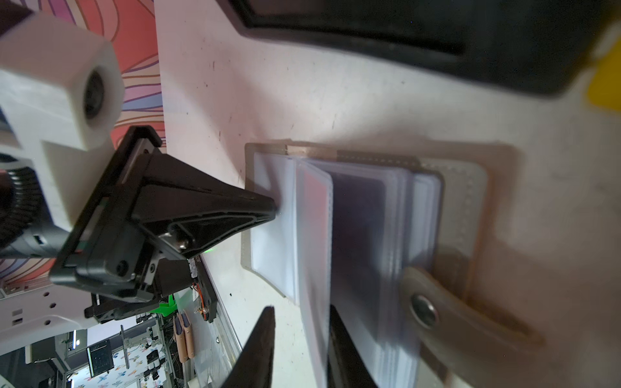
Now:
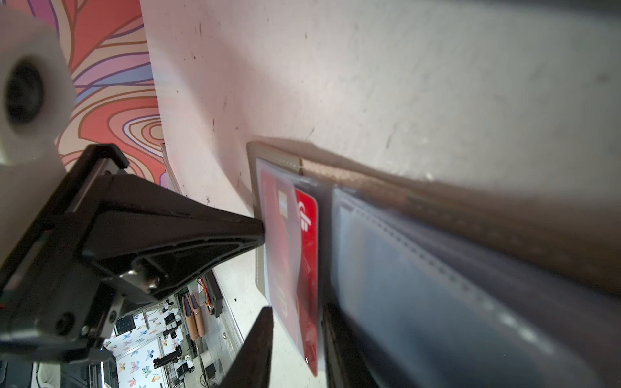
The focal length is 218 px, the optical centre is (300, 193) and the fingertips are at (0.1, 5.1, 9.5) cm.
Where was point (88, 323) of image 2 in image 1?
[135, 271]
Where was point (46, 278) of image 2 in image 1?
[108, 234]
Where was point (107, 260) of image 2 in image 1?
[149, 223]
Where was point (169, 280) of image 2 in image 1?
[196, 243]
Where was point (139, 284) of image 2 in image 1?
[172, 244]
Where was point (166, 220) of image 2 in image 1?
[193, 195]
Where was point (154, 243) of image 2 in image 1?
[185, 213]
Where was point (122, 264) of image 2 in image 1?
[160, 227]
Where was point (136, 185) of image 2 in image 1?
[170, 163]
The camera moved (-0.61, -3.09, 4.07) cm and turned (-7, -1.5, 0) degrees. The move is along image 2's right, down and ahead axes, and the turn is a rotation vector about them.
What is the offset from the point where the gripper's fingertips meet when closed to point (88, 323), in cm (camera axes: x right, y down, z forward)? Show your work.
Match in image 1: (135, 271)
Lens distortion: small
With the camera's turn undone = (135, 271) rotated by (7, 1.5, 0) degrees = (149, 241)
Shift in y = 241 − 323 = -82 px
Pixels from centre = 241 − 193 = 48 px
Depth = (focal length × move down − pixels from centre × move ahead) / shift = (218 × (-3.09) − 48 × 4.07) / (-82) = (-673.62 − 195.36) / (-82) = -868.98 / (-82) = 10.6 cm
Right of the camera ≈ -10.3 cm
Down from the camera ≈ 5.9 cm
Offset = (right, down, depth) − fingertips = (-10.3, 5.9, 10.6) − (0.1, 5.1, 9.5) = (-10.4, 0.8, 1.1) cm
Between the fingers? no
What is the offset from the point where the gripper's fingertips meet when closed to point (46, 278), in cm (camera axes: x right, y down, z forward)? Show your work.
Match in image 1: (108, 234)
Lens distortion: small
With the camera's turn undone = (108, 234) rotated by (7, 1.5, 0) degrees = (121, 206)
Shift in x = 121 − 46 = 75 px
Pixels from centre = 121 − 300 = -179 px
Depth = (focal length × move right − pixels from centre × move ahead) / shift = (218 × (-0.61) − (-179) × 4.07) / 75 = (-132.98 − (-728.53)) / 75 = 595.55 / 75 = 7.9 cm
Right of the camera ≈ -9.2 cm
Down from the camera ≈ 2.9 cm
Offset = (right, down, depth) − fingertips = (-9.2, 2.9, 7.9) − (0.1, 5.1, 9.5) = (-9.3, -2.2, -1.6) cm
Between the fingers? no
